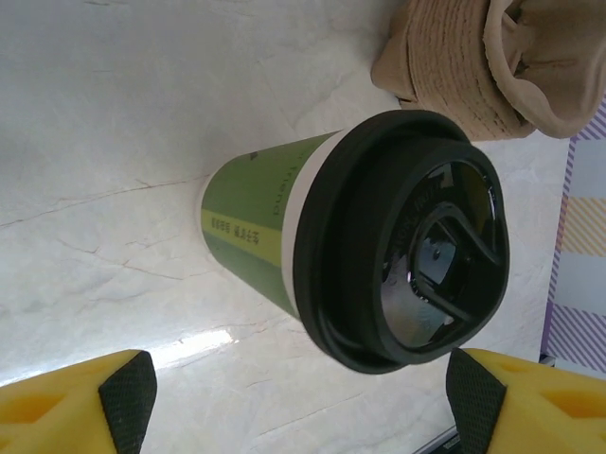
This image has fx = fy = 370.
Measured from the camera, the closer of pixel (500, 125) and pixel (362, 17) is pixel (500, 125).
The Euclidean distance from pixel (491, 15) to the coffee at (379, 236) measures 148 millimetres.
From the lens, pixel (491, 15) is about 174 millimetres away.
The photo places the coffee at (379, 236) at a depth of 95 millimetres.
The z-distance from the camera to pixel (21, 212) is 150 millimetres.
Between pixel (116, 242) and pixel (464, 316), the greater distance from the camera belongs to pixel (116, 242).
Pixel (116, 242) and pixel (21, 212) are 39 millimetres apart.
